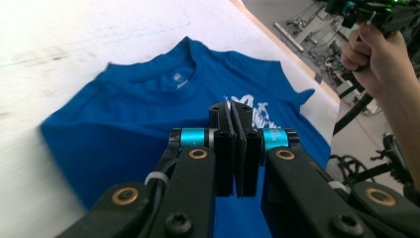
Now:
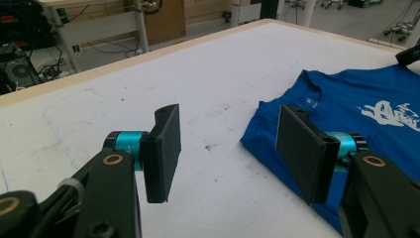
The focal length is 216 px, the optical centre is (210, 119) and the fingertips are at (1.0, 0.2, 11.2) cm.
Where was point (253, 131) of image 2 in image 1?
[80, 104]
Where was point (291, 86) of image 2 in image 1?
[166, 52]
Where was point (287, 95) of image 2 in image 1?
[156, 63]
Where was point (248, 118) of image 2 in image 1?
[83, 82]
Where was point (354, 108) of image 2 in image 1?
[220, 97]
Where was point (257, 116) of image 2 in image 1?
[95, 83]
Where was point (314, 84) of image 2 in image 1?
[192, 58]
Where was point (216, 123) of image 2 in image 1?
[26, 77]
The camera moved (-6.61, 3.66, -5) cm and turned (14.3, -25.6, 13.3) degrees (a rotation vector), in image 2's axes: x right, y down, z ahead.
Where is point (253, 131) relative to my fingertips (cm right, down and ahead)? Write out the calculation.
In image 1: (80, 104)
Lens distortion: small
Without the rotation = (80, 104) rotated by (-14.3, 25.6, -13.3) degrees = (193, 174)
Shift in x = 193 - 253 = -60 px
Pixels from centre = 193 - 210 = -17 px
Depth = (focal length × move right - pixels from centre × move ahead) / shift = (216 × (-6.61) - (-17) × (-5)) / (-60) = (-1427.76 - 85) / (-60) = -1512.76 / (-60) = 25.2 cm
Right of the camera = (x - centre x) × depth / focal length = (253 - 210) × 25.2 / 216 = 5.0 cm
Down from the camera = (y - centre y) × depth / focal length = (131 - 119) × 25.2 / 216 = 1.4 cm
Offset = (right, down, depth) - fingertips = (5.0, 1.4, 25.2) - (1.0, 0.2, 11.2) = (4.0, 1.2, 14.0) cm
Between the fingers? no
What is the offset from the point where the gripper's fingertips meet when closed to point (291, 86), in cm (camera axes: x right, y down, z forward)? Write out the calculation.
In image 1: (166, 52)
Lens distortion: small
Without the rotation = (166, 52) rotated by (-14.3, 25.6, -13.3) degrees = (256, 109)
Shift in x = 256 - 291 = -35 px
Pixels from centre = 256 - 210 = 46 px
Depth = (focal length × move right - pixels from centre × move ahead) / shift = (216 × (-6.61) - 46 × (-5)) / (-35) = (-1427.76 - (-230)) / (-35) = -1197.76 / (-35) = 34.2 cm
Right of the camera = (x - centre x) × depth / focal length = (291 - 210) × 34.2 / 216 = 12.8 cm
Down from the camera = (y - centre y) × depth / focal length = (86 - 119) × 34.2 / 216 = -5.2 cm
Offset = (right, down, depth) - fingertips = (12.8, -5.2, 34.2) - (1.0, 0.2, 11.2) = (11.8, -5.4, 23.0) cm
Between the fingers? no
